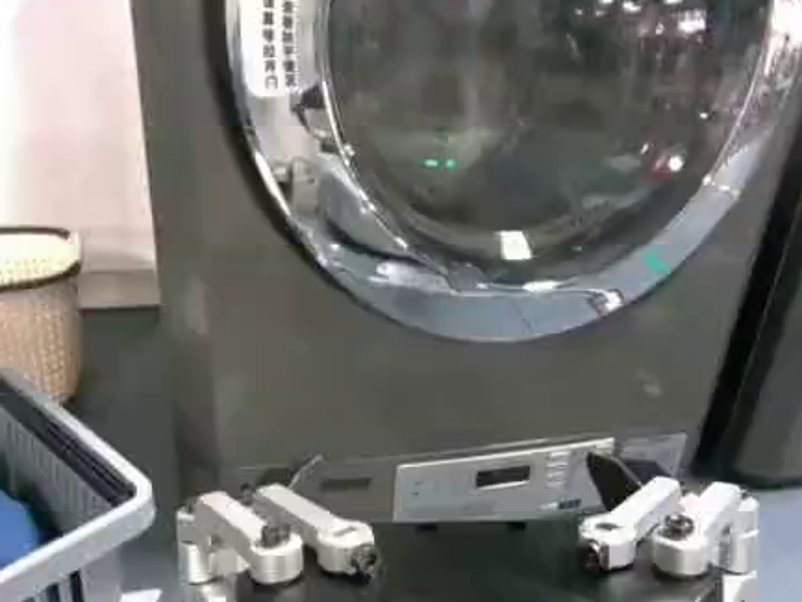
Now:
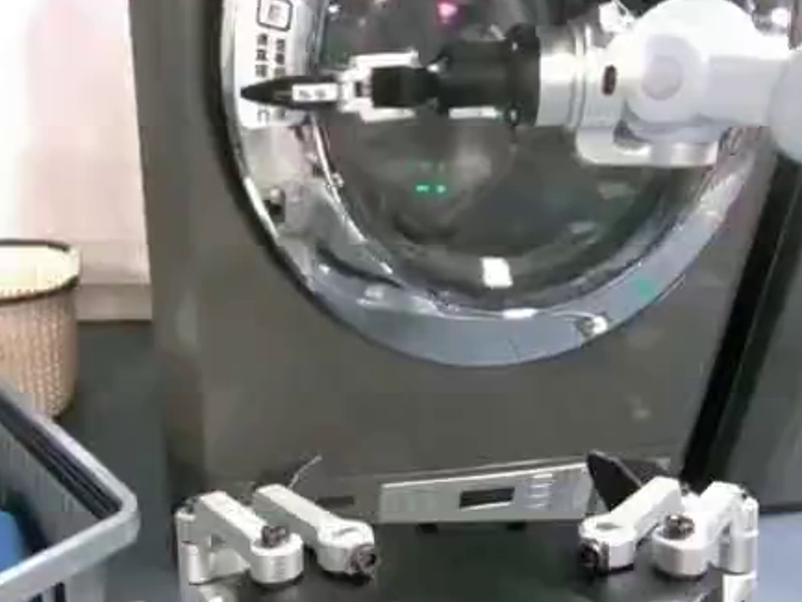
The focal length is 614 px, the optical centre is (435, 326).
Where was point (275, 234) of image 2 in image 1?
[286, 211]
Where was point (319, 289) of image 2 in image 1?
[330, 268]
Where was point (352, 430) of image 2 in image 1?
[366, 412]
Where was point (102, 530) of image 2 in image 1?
[117, 517]
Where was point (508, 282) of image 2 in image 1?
[526, 255]
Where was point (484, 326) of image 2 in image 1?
[497, 303]
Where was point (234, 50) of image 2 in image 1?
[239, 15]
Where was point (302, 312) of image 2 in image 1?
[313, 291]
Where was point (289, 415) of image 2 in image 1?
[302, 398]
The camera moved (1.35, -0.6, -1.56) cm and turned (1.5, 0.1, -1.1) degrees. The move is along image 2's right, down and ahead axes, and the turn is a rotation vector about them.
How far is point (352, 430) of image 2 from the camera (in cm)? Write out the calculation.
Match in image 1: (366, 412)
Lens distortion: small
Corrected for the turn = (366, 412) rotated by (-1.5, -0.1, 1.1) degrees = (363, 427)
Shift in x = 363 - 352 = 11 px
Pixels from centre = 363 - 435 = -72 px
Depth = (focal length * move right - pixels from centre * move ahead) / shift = (614 * 1.35 - (-72) * (-1.56)) / 11 = (828.9 - 112.32) / 11 = 716.58 / 11 = 65.1 cm
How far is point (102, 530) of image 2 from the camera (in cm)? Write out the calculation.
Match in image 1: (117, 517)
Lens distortion: small
Corrected for the turn = (117, 517) rotated by (-1.5, -0.1, 1.1) degrees = (109, 529)
Shift in x = 109 - 102 = 7 px, too small to triangulate
Depth by eye ~ 45.0 cm
